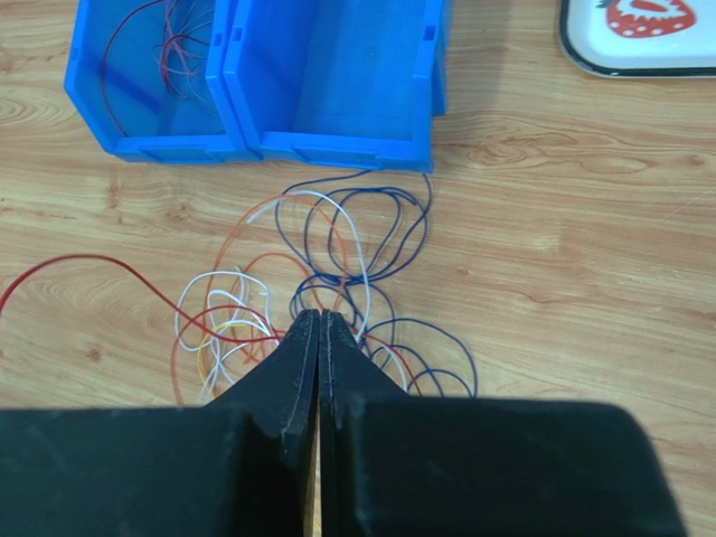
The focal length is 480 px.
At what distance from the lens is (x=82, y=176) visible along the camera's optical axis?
0.508m

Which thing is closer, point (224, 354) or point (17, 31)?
point (224, 354)

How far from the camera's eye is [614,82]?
15.30 inches

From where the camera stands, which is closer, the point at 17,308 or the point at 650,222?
the point at 650,222

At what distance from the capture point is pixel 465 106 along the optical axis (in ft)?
1.359

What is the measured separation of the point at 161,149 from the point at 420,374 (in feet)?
0.988

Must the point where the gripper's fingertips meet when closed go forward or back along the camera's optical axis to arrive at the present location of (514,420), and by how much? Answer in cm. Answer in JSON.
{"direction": "back", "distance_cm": 11.5}

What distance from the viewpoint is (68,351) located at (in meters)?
0.482

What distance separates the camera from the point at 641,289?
0.366m

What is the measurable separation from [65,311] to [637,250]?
53.5cm

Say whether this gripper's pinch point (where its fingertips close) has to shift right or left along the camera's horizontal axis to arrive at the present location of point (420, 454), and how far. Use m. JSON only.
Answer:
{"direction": "right", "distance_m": 0.017}

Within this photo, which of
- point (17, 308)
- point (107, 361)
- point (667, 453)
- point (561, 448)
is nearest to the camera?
point (561, 448)

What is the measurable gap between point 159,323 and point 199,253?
81mm

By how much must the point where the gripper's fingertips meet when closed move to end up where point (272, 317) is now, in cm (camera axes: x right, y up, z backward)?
(-6.5, -2.7, -28.3)

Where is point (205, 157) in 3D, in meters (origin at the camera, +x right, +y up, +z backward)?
(-0.140, 0.102, -0.431)

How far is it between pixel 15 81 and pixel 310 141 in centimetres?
43.8

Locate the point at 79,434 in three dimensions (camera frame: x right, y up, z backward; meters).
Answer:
(-0.019, -0.011, -0.032)

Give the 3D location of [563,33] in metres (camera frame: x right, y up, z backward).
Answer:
(0.160, 0.185, -0.388)

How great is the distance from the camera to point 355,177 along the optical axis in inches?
16.89

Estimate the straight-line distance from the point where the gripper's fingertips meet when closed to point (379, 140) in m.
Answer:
0.250

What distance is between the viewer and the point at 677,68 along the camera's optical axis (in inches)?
14.75

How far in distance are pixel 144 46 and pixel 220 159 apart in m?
0.150

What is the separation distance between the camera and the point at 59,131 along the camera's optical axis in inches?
20.64

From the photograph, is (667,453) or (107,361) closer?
(667,453)

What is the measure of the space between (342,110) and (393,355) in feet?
0.734

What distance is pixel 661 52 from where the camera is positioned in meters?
0.379

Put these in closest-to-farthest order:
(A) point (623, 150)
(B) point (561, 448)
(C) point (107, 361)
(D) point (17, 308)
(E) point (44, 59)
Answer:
1. (B) point (561, 448)
2. (A) point (623, 150)
3. (C) point (107, 361)
4. (D) point (17, 308)
5. (E) point (44, 59)
